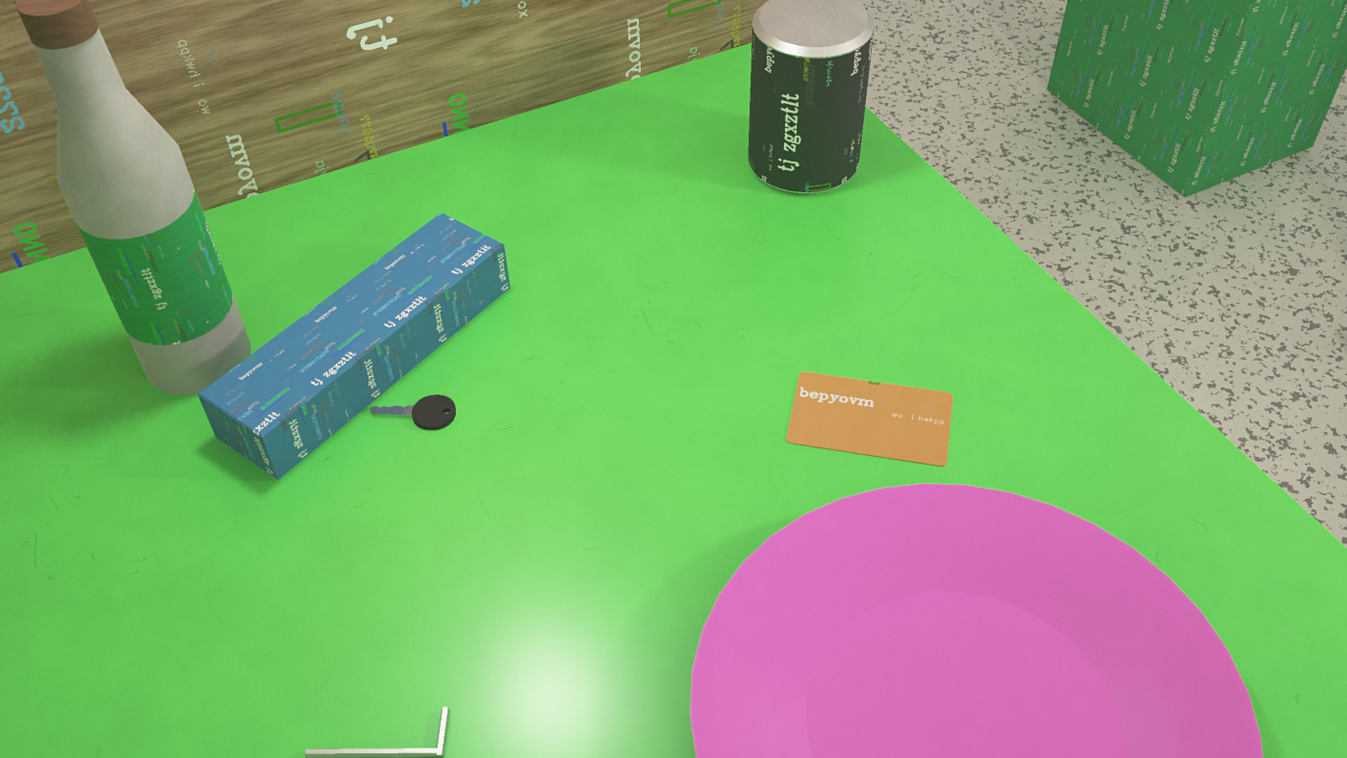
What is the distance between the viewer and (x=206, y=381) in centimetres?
71.8

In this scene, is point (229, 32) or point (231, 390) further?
point (229, 32)

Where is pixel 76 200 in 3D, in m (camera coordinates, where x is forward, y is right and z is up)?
(0.624, -0.291, 0.087)

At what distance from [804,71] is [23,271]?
1.632 feet

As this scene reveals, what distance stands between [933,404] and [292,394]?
345mm

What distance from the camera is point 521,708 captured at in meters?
0.58

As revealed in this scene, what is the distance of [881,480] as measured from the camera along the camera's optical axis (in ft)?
2.20

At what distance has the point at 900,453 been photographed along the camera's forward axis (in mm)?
683

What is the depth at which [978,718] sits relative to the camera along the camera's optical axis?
0.57 meters

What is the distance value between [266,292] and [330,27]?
16.9cm

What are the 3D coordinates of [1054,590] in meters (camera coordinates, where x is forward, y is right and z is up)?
(0.613, 0.183, -0.101)

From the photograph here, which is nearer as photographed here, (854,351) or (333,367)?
(333,367)

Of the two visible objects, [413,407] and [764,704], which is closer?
[764,704]

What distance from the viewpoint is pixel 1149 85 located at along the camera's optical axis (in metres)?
2.01

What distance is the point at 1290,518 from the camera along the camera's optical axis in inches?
25.60

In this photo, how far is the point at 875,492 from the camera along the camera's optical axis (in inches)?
25.12

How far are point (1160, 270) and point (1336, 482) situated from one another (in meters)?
0.42
